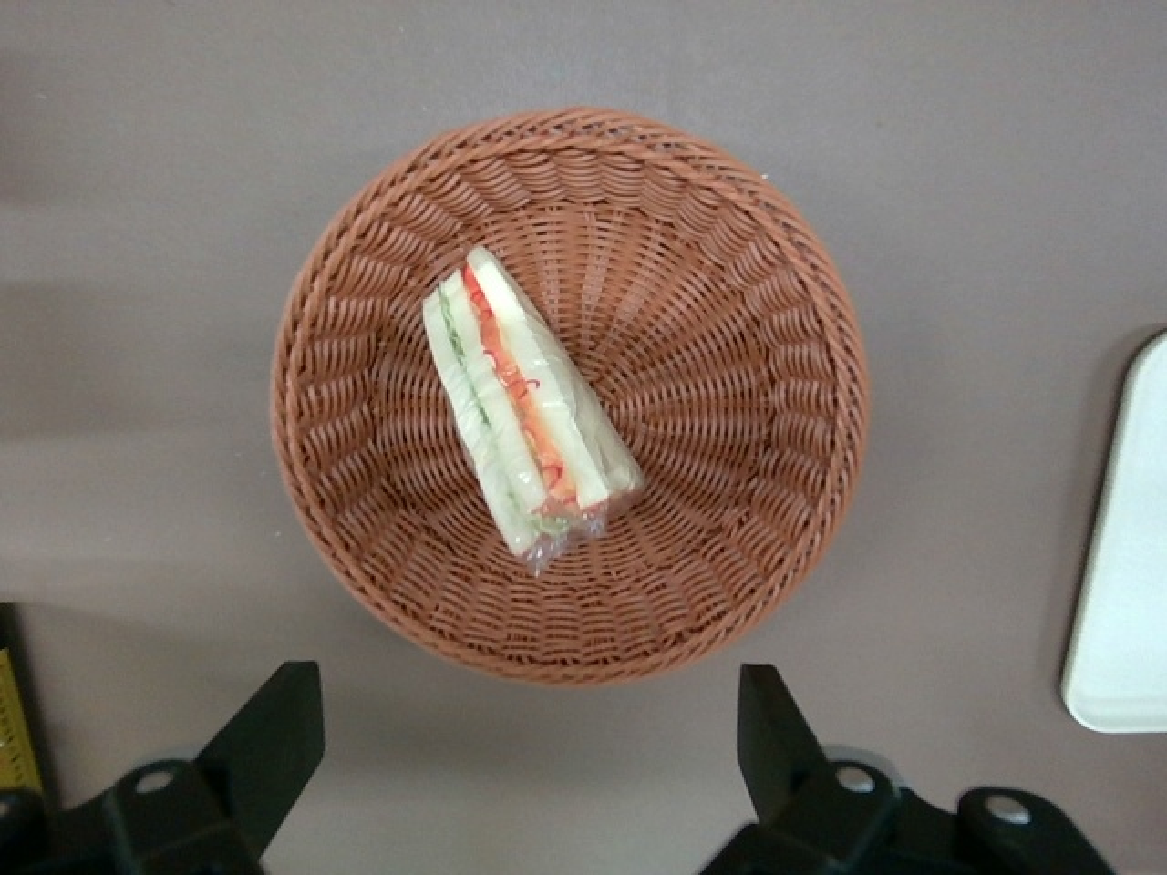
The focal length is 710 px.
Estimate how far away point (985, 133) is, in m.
0.357
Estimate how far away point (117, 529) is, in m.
0.422
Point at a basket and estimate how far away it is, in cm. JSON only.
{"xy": [690, 292], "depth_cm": 36.6}
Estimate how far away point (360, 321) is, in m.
0.358
